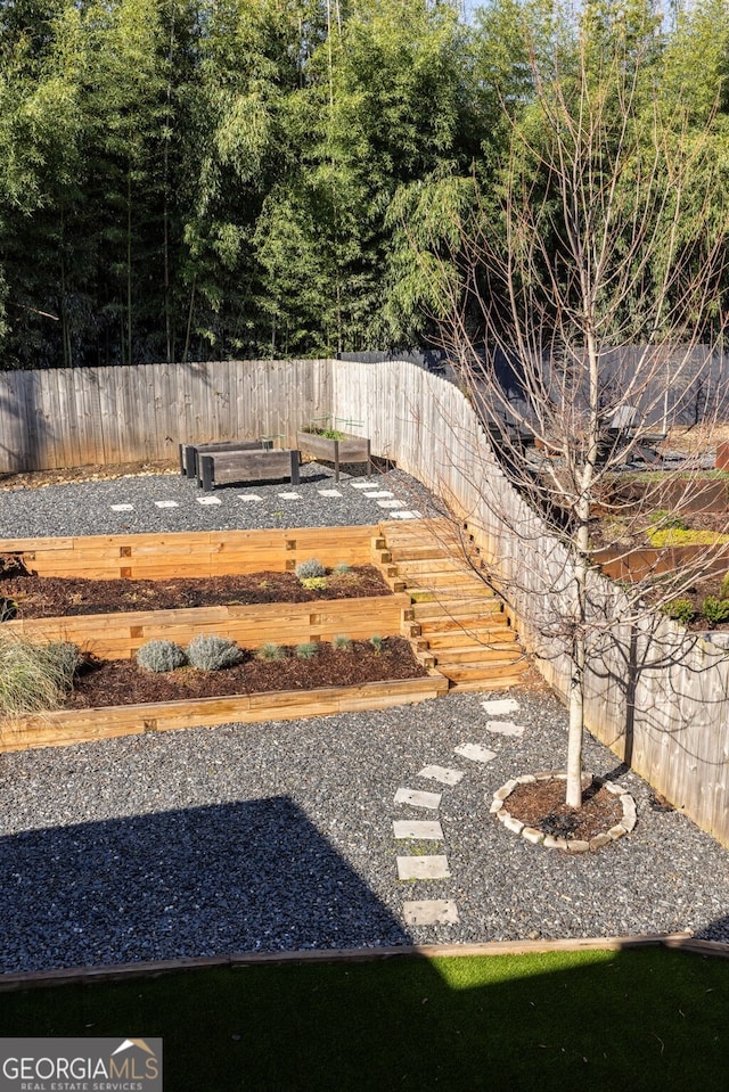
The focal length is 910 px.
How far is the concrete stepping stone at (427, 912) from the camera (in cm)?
460.2
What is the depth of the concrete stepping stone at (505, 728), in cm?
671.1
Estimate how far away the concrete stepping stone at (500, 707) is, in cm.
706.2
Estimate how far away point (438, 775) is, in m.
6.01
